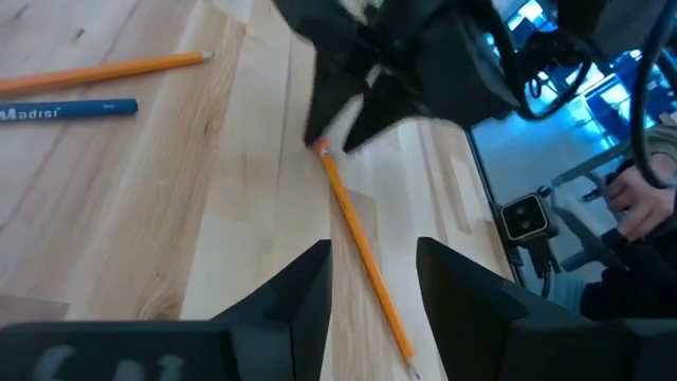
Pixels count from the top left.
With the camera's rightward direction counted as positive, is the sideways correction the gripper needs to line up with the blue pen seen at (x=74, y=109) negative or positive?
Negative.

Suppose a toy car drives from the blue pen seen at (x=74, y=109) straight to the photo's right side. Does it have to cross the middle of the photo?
Yes.

